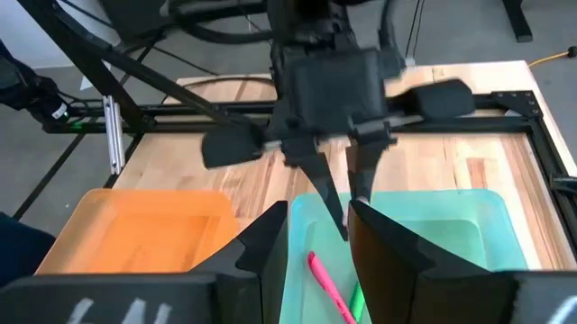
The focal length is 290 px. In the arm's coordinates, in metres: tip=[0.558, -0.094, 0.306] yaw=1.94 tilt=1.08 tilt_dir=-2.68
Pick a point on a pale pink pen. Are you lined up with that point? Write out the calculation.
Pale pink pen: pixel (315, 265)
Spot straight below the gripper: below the picture
Error right in the picture ~ -0.032 m
Error up in the picture ~ 0.095 m
Picture right, in the arm's axes = (cos(yaw), sin(yaw)) = (cos(1.94), sin(1.94)) = (-0.361, 0.933)
Picture up, in the arm's axes = (-sin(yaw), cos(yaw)) = (-0.933, -0.361)
Move = error right * picture right + error up * picture up = -0.032 * (-0.361, 0.933) + 0.095 * (-0.933, -0.361) = (-0.077, -0.064) m
New position = tip + move = (0.558, -0.094) + (-0.077, -0.064) = (0.481, -0.158) m
Distance to move = sqrt((-0.077)**2 + (-0.064)**2) = 0.100 m
Lined up (within 0.02 m)? 0.100 >= 0.02, so no
